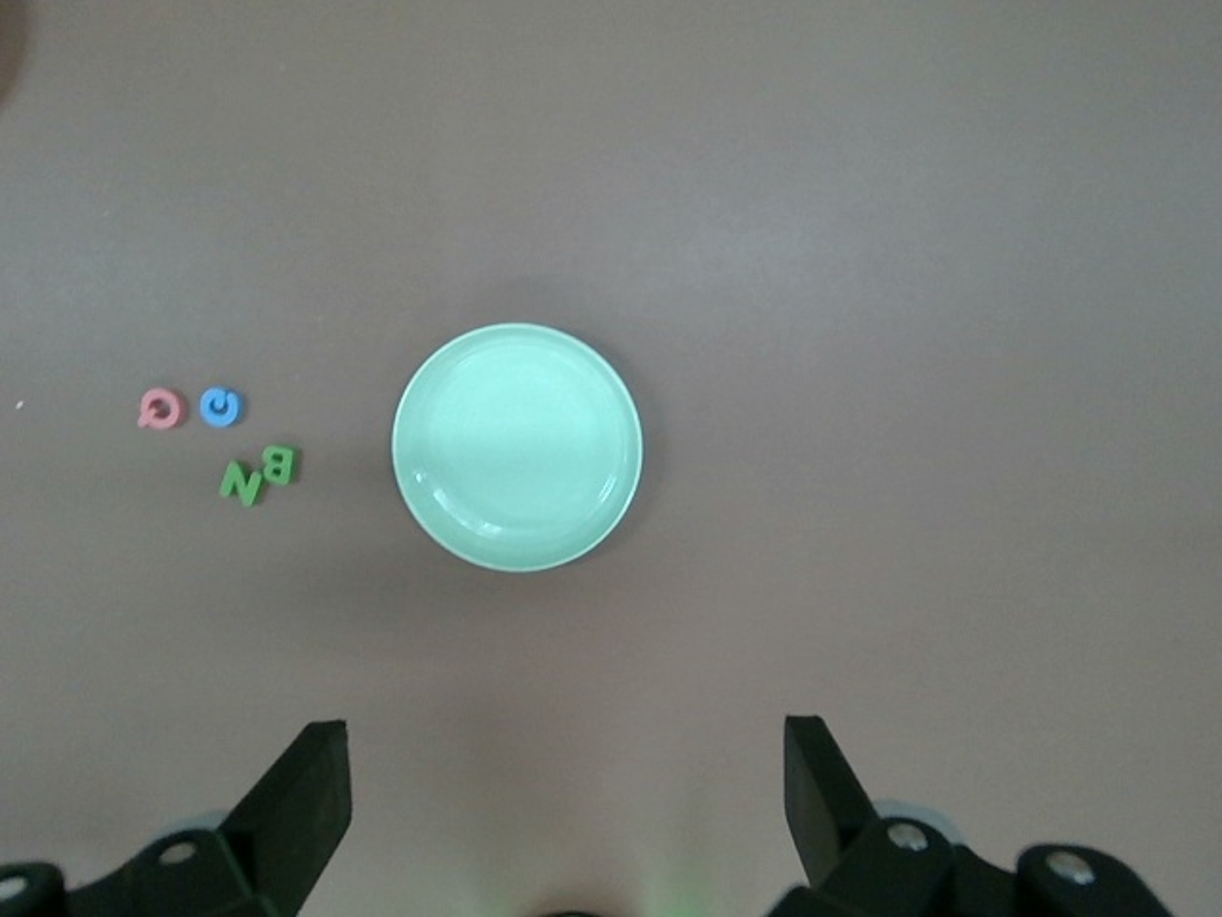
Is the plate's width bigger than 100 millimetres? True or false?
true
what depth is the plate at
roughly 606 millimetres
